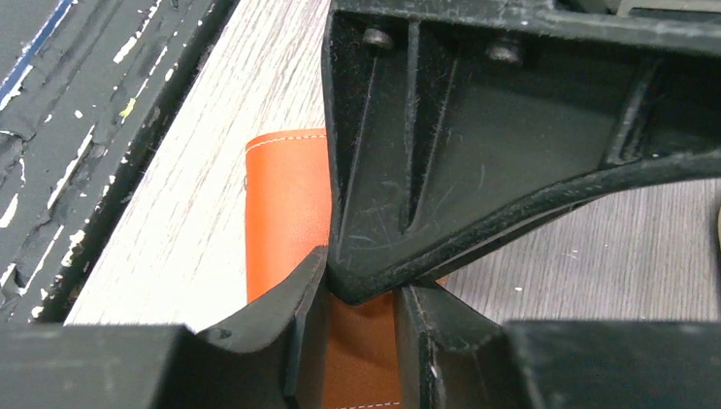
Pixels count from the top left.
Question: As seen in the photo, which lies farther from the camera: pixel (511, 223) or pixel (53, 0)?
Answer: pixel (53, 0)

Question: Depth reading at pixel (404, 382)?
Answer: 10.6 cm

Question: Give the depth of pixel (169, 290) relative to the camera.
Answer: 17.0 cm

